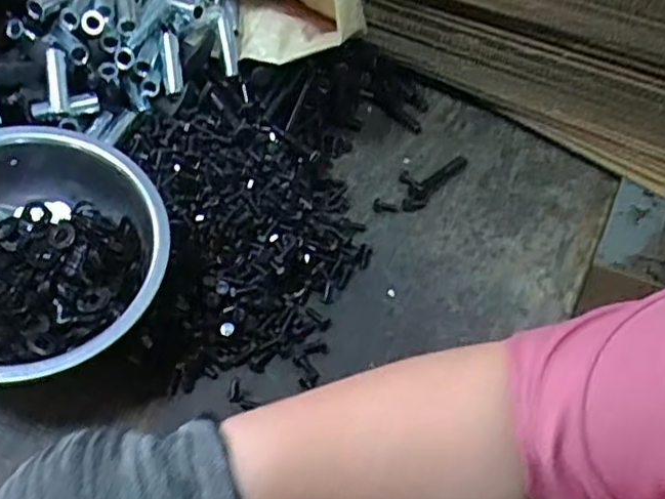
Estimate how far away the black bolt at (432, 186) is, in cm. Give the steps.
Endpoints: (398, 181), (468, 161)
Physical size ≈ 6.3 cm
Size in the image = √((468 - 398)² + (181 - 161)²) = 73 px
Focal length ≈ 670 px
Depth = focal length · physical size / size in the image = 670 · 6.3 / 73 = 57.8 cm
